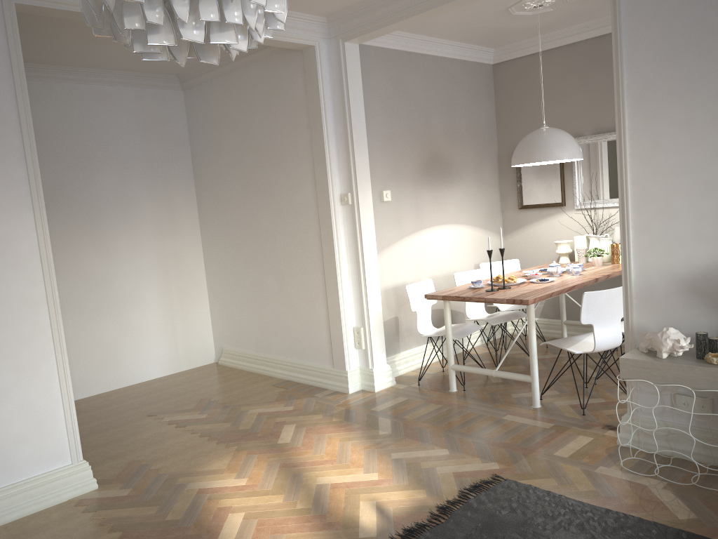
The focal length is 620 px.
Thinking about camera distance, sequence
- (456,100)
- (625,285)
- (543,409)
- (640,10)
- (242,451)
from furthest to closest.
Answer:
1. (456,100)
2. (543,409)
3. (242,451)
4. (625,285)
5. (640,10)

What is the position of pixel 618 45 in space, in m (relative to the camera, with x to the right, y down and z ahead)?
(1.30, -1.17, 3.13)

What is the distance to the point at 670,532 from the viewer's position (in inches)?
99.4

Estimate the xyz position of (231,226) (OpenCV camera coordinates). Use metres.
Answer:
(-1.17, -0.49, 5.70)

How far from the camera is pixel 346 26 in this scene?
4.43m

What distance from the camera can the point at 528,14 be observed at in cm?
484

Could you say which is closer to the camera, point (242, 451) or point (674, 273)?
point (674, 273)

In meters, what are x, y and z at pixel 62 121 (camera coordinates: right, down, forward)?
(-2.49, -1.32, 5.21)

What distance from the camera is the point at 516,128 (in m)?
5.99

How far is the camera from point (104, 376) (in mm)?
5504

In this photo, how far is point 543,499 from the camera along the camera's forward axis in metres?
2.89

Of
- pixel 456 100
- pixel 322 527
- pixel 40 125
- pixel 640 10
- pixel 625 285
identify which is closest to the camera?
pixel 322 527

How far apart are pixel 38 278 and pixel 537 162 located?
3361mm

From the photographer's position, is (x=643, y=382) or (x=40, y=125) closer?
(x=643, y=382)

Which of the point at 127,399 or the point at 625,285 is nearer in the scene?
the point at 625,285

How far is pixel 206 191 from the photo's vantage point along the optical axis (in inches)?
233

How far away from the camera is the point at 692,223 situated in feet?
9.89

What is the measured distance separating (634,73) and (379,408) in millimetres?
2630

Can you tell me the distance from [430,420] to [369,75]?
2.70 metres

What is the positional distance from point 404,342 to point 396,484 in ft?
7.09

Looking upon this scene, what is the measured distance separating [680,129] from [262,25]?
2554 millimetres

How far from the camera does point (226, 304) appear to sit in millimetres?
5973

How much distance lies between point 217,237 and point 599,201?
3.51 m
